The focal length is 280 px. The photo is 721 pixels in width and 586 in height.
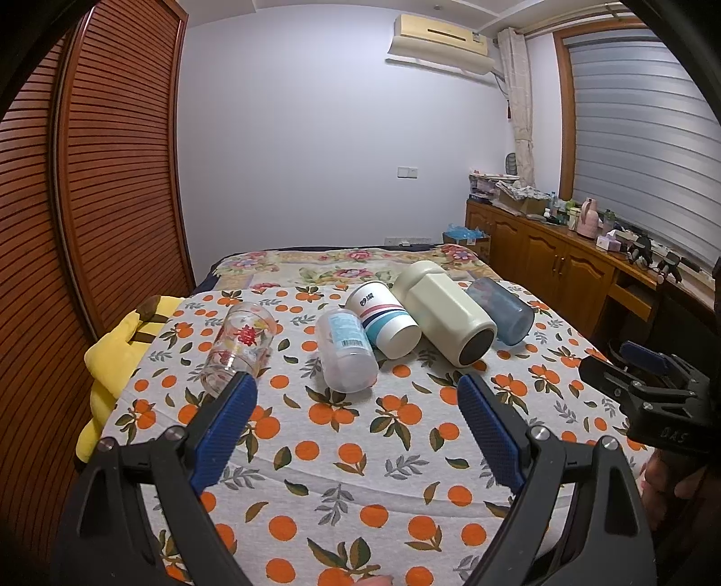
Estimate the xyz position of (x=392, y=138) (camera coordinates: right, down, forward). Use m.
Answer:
(0.270, -1.277, 1.922)

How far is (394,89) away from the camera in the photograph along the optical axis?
171.6 centimetres

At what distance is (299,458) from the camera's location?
0.202m

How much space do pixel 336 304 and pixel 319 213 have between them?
1848 mm

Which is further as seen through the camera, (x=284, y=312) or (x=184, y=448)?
(x=284, y=312)

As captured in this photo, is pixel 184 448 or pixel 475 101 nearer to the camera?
pixel 184 448

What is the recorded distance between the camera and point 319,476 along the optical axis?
0.614ft

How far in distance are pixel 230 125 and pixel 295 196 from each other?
0.805 meters

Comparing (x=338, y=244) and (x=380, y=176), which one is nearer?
(x=380, y=176)

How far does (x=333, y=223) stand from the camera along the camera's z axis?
2.189 meters

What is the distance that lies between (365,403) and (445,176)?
7.630ft

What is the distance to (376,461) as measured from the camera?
0.203 metres

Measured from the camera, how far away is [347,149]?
192.0 cm

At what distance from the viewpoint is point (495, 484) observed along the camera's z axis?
173 mm

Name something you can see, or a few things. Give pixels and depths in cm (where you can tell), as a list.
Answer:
- striped white cup [387,318]: 31.2 cm
- clear plastic cup [344,352]
- cream flask [445,313]: 30.2 cm
- printed glass cup [238,345]
- blue tumbler [500,309]: 34.2 cm
- orange-print cloth [342,455]: 20.7 cm

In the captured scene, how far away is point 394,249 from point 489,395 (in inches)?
60.07

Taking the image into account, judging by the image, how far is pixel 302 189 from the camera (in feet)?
6.595

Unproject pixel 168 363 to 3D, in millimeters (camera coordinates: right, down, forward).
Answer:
(-243, 82, 287)
